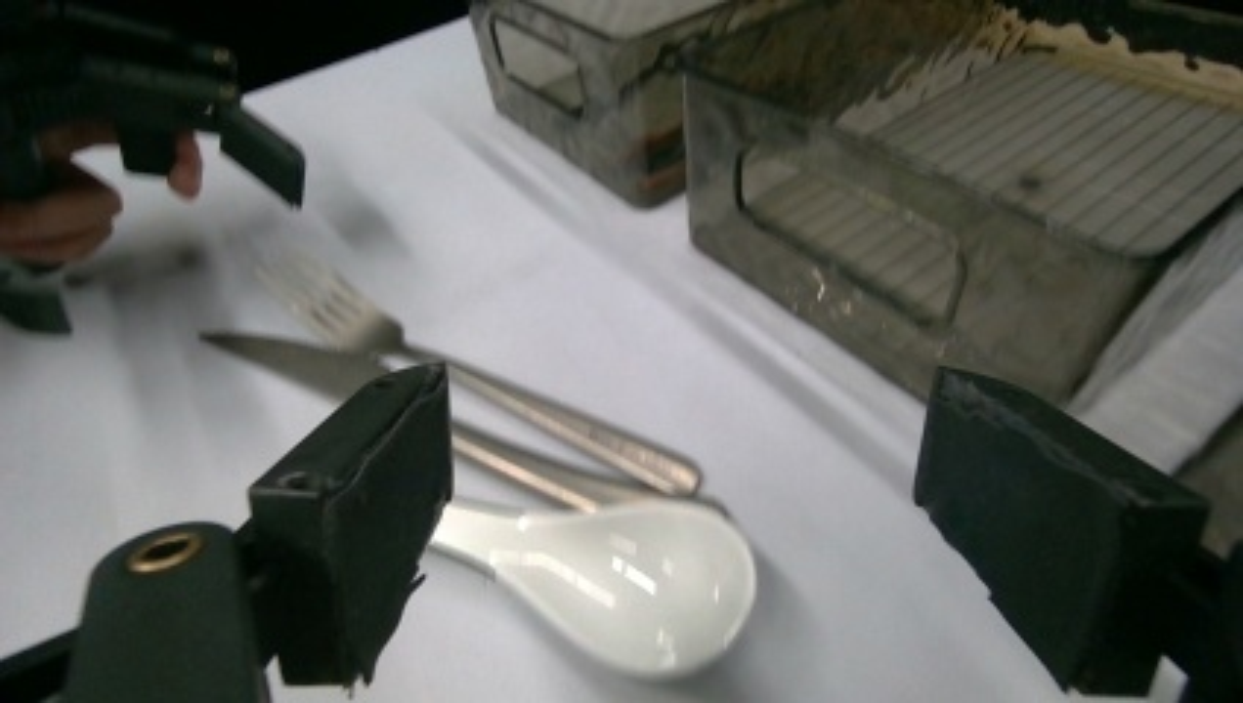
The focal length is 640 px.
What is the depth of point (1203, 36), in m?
0.294
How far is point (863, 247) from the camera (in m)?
0.251
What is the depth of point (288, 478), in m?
0.064
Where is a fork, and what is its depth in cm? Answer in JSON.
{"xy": [350, 323], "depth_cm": 25.9}
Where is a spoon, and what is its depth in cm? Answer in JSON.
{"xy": [631, 572], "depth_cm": 16.0}
